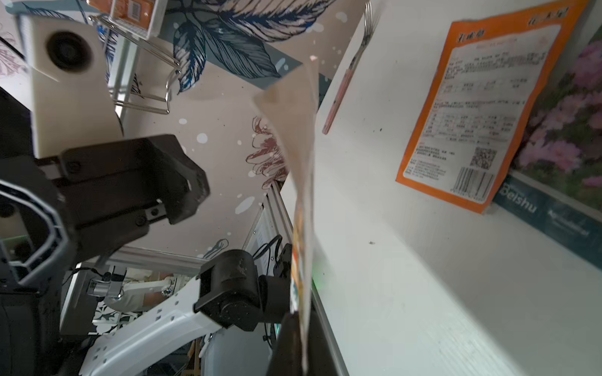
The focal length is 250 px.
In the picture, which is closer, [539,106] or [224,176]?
[539,106]

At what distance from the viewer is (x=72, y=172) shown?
0.527 feet

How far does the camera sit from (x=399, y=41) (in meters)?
0.36

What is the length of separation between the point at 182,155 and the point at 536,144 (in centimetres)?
25.7

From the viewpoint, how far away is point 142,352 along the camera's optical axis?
330 mm

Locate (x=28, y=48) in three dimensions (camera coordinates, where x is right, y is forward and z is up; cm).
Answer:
(-15.5, 14.0, 7.4)

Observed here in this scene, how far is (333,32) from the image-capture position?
1.770 feet

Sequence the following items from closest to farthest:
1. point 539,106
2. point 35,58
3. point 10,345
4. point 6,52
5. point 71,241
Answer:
point 71,241 < point 35,58 < point 539,106 < point 10,345 < point 6,52

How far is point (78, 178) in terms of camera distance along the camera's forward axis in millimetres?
163

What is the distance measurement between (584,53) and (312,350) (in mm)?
257

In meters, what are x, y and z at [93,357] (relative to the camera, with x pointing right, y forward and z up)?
(-0.278, 0.341, -0.210)

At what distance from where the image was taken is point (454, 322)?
21.0 cm

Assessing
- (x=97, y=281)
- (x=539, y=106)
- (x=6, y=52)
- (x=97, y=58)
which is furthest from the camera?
(x=97, y=281)

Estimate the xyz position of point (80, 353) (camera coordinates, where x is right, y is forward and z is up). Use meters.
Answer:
(-0.303, 0.349, -0.211)

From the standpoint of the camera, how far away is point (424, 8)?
1.098 feet

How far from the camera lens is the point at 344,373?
297mm

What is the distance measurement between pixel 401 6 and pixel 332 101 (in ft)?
0.58

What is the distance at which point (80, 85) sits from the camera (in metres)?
0.16

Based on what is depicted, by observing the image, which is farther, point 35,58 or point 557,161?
point 557,161

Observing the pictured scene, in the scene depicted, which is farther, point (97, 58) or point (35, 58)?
point (97, 58)

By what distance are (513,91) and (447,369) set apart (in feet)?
0.71

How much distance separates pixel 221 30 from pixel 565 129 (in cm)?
52.7

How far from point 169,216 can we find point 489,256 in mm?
257
